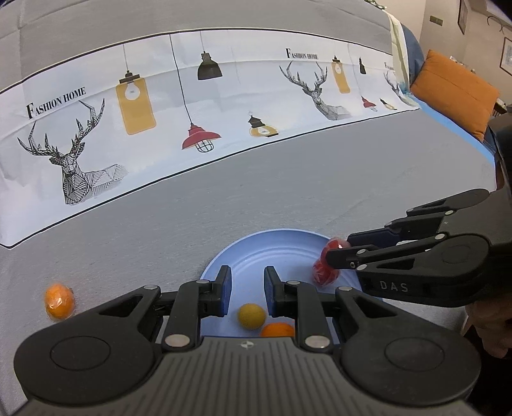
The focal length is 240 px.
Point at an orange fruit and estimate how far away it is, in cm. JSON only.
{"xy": [278, 328], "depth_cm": 19.1}
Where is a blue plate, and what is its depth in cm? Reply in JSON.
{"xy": [292, 252], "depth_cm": 27.7}
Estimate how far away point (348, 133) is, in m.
0.530
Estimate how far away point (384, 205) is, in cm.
36.0
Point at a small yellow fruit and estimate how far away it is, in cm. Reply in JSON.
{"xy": [251, 315], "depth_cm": 21.0}
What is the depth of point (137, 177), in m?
0.366
